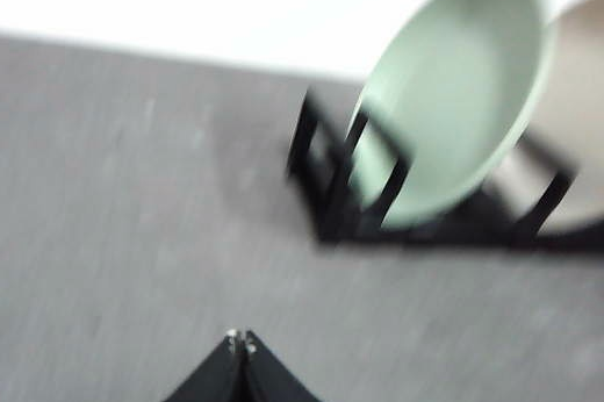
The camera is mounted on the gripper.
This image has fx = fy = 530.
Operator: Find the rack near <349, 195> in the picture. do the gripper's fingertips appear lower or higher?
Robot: The gripper's fingertips are lower in the picture.
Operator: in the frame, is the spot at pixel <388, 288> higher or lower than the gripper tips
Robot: In the frame, the spot at pixel <388, 288> appears higher than the gripper tips.
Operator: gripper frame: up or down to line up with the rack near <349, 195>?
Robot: You'd move down.
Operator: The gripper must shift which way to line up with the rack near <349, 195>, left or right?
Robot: The rack near <349, 195>? right.
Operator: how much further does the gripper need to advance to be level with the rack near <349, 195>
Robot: Approximately 27.7 centimeters.
